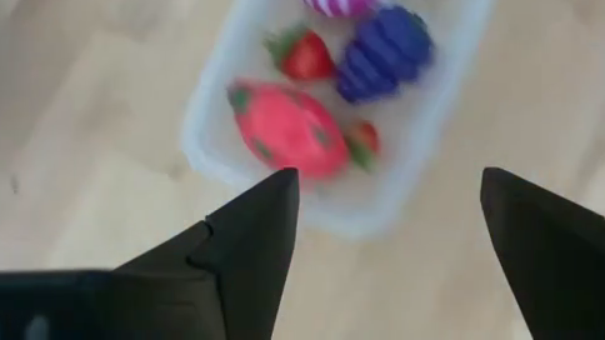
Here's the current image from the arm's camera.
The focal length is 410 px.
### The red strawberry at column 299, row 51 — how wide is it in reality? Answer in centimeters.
Roughly 3.0 centimeters.

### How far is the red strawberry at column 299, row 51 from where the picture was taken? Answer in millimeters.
Roughly 231 millimeters.

